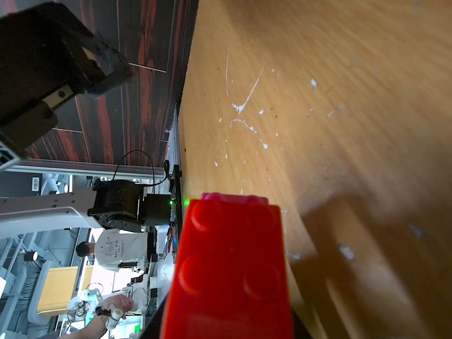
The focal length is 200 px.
Exercise: find the lateral displacement from the fingertips to the red studded plastic brick at (248,324).
=> 0.3 inches to the right
What's the range from the camera to the red studded plastic brick at (248,324)?
=> 2.2 inches
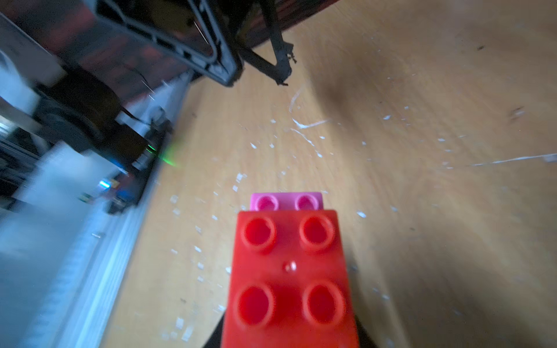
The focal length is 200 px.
Exercise: find the lateral displacement from the fingertips to the red studded plastic brick at (300,264).
=> 0.2 inches to the right
What's the range from the camera to the pink studded plastic brick at (283,201)?
=> 3.2 inches
